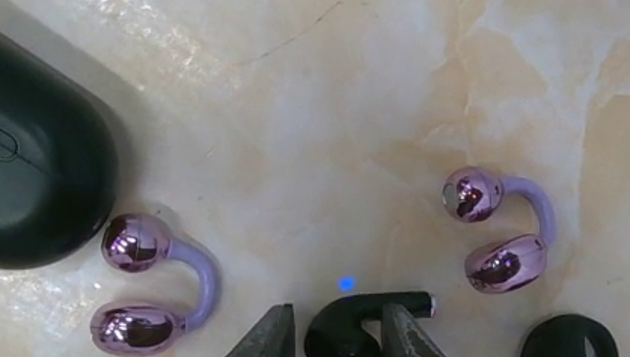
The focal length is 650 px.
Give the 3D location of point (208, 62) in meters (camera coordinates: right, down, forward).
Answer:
(-0.023, -0.025, 0.145)

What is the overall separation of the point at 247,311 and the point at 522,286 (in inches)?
2.60

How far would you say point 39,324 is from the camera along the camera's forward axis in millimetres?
147

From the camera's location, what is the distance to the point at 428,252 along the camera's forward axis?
0.497 ft

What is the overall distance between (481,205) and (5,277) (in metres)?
0.106

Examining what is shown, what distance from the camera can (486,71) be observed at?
14.9 cm

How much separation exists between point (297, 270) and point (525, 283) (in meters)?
0.051

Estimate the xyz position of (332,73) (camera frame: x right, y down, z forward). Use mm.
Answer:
(4, -23, 147)

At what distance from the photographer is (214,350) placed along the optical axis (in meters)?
0.150

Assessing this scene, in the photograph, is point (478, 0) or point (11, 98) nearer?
point (11, 98)

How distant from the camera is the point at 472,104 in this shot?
0.149 m

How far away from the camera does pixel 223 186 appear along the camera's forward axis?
14.7 centimetres

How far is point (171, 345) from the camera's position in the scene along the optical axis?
144 millimetres

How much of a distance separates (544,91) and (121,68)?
0.310ft

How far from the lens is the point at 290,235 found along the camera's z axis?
149 millimetres

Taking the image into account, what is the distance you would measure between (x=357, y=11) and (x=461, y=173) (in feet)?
0.139

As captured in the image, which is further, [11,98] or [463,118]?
[463,118]

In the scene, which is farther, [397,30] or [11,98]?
[397,30]

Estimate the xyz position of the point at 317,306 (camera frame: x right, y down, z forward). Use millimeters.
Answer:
(1, 30, 151)

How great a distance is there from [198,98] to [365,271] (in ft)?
0.177

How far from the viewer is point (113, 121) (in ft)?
0.474
